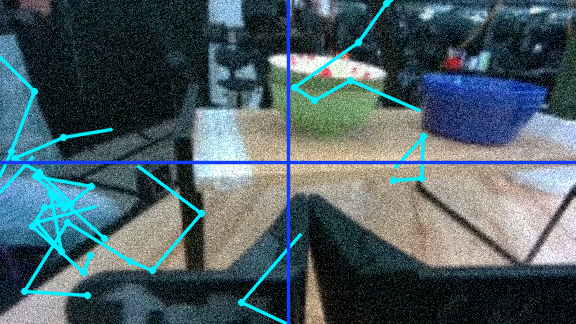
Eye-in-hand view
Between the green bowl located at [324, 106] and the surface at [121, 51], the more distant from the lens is the surface at [121, 51].
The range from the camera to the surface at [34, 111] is 73.7 inches.
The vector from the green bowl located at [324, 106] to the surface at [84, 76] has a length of 101.5 inches.
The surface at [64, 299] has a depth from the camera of 10.9 inches.
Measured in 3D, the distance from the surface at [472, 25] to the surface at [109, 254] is 154.8 inches.
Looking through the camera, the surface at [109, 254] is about 13.1 inches away.
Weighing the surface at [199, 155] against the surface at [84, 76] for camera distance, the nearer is the surface at [199, 155].
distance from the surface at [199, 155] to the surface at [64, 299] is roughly 7.9 inches
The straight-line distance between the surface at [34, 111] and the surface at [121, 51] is 34.3 inches.
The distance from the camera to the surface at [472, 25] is 124.2 inches.
